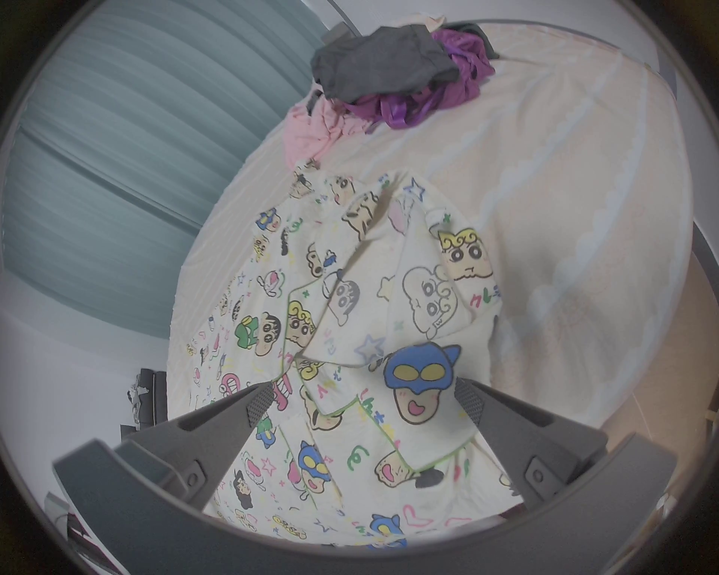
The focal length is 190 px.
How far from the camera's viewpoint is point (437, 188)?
0.160 m

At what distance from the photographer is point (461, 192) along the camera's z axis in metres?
0.146

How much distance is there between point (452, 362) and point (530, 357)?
56 millimetres

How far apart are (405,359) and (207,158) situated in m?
1.615

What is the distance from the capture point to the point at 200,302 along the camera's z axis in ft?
1.579

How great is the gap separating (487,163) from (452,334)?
6.25 inches

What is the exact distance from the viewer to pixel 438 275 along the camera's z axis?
0.116 m

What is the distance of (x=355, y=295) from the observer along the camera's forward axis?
0.563 feet

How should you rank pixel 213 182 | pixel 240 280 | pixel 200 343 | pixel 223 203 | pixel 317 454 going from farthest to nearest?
pixel 213 182
pixel 223 203
pixel 200 343
pixel 240 280
pixel 317 454

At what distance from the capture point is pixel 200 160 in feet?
2.994

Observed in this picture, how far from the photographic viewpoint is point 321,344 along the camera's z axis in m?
0.183

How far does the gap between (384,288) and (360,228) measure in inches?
2.32

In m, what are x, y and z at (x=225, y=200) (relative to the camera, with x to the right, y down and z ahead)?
(-0.636, -0.421, 0.763)

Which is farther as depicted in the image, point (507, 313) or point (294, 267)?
point (294, 267)

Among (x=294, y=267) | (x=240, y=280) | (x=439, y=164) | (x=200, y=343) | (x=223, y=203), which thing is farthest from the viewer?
(x=223, y=203)

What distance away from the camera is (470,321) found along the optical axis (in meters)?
0.099

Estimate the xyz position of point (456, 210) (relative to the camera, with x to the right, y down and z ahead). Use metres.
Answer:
(0.075, -0.060, 0.134)

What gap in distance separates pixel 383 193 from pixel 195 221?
1.674 meters

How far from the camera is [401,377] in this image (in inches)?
4.16

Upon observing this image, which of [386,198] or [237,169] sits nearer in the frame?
[386,198]

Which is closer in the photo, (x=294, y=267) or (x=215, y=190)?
(x=294, y=267)

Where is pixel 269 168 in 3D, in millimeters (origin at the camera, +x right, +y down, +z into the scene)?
(-266, -357, 490)

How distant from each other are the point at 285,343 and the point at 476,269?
182mm
